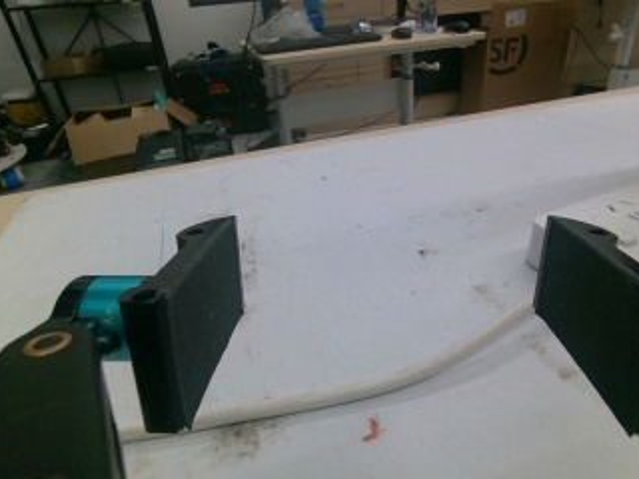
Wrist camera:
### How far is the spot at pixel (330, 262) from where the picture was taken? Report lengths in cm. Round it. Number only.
29

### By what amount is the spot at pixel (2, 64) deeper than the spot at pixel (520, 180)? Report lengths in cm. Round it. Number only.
233

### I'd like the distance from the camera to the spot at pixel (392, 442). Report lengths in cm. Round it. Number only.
17

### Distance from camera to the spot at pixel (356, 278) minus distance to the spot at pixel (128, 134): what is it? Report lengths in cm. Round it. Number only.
-197

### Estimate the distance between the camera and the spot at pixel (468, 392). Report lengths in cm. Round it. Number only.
19

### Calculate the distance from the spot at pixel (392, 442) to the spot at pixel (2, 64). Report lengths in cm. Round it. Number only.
335

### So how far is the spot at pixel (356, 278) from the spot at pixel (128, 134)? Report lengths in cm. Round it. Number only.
227

